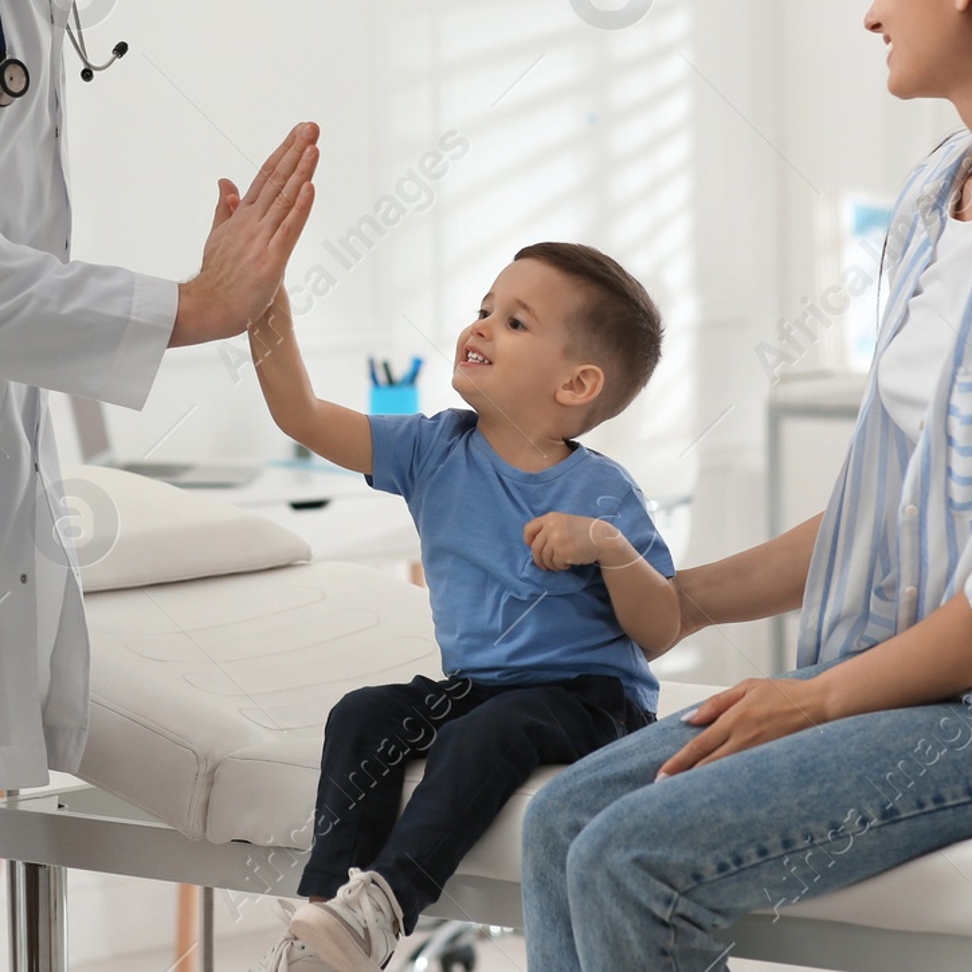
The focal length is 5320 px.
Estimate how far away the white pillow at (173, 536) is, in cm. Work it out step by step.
Edge pixels: (80, 577), (310, 548)
Physical span ≈ 24.2 cm
Span in pixels = √((310 - 80)² + (577 - 548)²) = 232 px
Depth = focal length · physical span / span in pixels = 5320 · 24.2 / 232 = 554.9 cm
